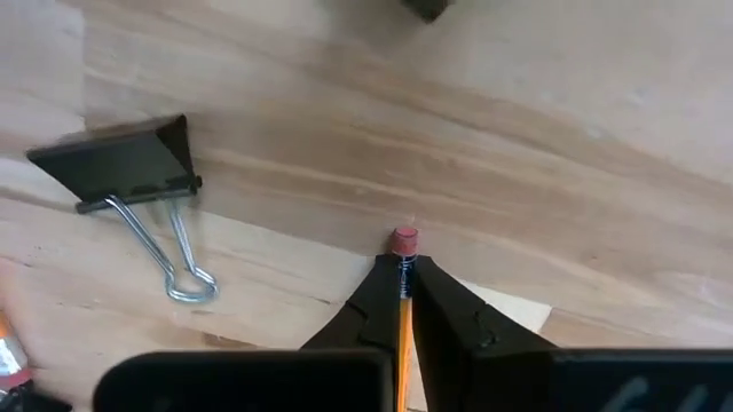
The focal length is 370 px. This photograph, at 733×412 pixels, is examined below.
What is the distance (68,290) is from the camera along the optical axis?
0.117 m

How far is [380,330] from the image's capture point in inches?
2.50

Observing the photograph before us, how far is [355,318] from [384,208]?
0.042 m

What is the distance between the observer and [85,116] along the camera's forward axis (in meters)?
0.096

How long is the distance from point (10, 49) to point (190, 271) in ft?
0.231

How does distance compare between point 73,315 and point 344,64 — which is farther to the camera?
point 73,315

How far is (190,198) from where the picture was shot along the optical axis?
0.104m

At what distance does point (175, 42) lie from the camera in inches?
3.49

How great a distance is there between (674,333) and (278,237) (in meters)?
0.129

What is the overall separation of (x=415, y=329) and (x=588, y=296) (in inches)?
2.38

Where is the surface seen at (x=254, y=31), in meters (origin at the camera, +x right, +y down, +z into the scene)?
(-0.028, -0.041, 0.087)

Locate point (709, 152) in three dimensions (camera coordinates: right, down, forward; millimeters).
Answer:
(88, -14, 96)

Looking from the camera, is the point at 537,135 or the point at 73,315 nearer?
the point at 537,135

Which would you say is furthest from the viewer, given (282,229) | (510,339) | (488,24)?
(282,229)

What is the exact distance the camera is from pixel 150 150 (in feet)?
0.283

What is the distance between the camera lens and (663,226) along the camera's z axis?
0.105 metres

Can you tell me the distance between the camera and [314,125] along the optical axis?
0.095 meters

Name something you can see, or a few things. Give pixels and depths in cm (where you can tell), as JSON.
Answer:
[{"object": "pink eraser", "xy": [403, 239], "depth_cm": 10.4}, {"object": "metal band", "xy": [403, 271]}, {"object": "black binder clip", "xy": [126, 166], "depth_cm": 8.9}]
